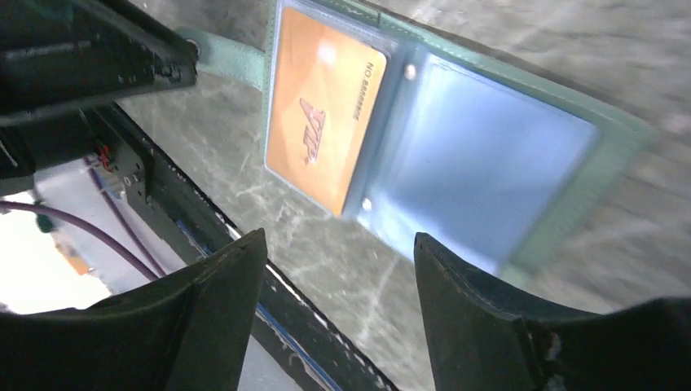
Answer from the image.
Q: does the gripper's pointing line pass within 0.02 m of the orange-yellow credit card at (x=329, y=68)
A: No
